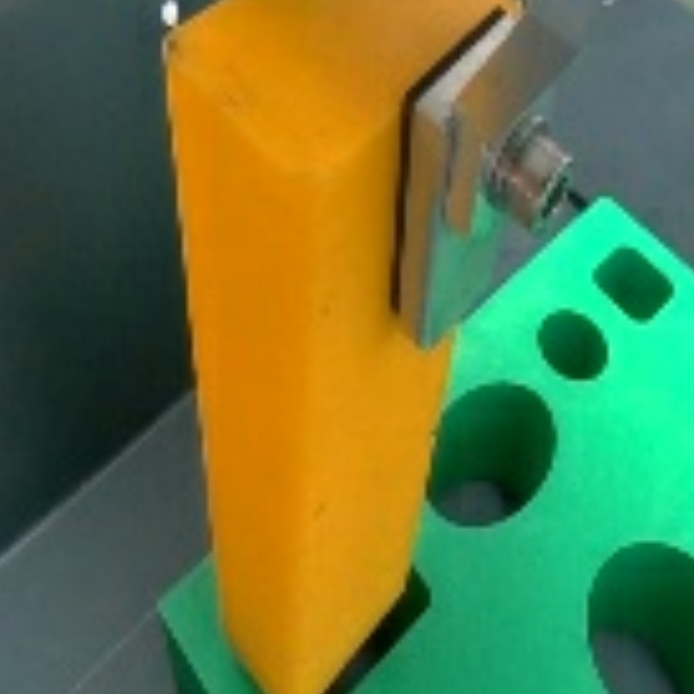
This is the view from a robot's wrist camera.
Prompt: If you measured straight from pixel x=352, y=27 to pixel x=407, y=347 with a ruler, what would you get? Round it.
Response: 2 inches.

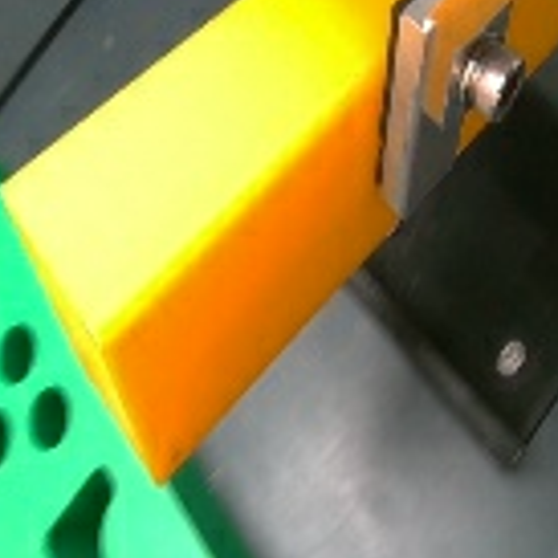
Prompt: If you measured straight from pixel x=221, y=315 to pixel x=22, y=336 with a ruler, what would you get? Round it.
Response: 9 inches.

